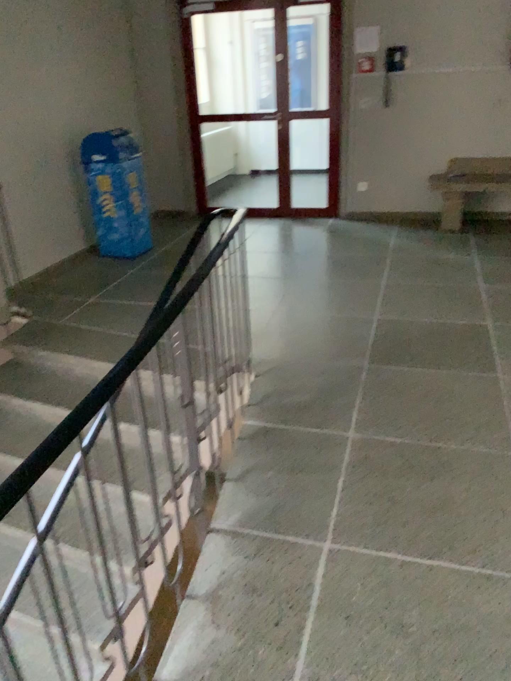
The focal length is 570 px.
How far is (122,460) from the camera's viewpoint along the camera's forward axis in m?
2.90

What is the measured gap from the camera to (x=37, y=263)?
473cm

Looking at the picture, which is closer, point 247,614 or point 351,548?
point 247,614

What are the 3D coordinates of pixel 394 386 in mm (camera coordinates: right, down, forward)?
(723, 273, 2930)

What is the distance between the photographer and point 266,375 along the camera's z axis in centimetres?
312

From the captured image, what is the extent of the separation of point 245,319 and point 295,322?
50cm

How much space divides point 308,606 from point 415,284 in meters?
2.93

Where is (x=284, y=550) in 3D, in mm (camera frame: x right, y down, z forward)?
(106, 758, 1968)

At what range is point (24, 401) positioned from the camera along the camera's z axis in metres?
3.50

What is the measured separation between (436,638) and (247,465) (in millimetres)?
1012

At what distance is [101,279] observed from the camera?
468 centimetres

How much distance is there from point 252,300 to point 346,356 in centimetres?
108

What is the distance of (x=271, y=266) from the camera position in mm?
4832

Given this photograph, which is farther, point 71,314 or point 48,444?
point 71,314

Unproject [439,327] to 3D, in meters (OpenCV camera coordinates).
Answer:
(1.15, -0.04, 3.52)

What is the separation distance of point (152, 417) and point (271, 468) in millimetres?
808

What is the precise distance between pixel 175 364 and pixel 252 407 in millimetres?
444

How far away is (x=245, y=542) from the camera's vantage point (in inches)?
79.3

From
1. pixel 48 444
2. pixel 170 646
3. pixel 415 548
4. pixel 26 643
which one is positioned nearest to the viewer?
pixel 48 444

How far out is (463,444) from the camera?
246cm

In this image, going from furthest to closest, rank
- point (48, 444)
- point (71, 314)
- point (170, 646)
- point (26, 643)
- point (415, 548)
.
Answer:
point (71, 314)
point (26, 643)
point (415, 548)
point (170, 646)
point (48, 444)

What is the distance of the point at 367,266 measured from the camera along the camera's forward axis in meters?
4.69

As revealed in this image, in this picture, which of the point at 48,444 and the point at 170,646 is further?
the point at 170,646
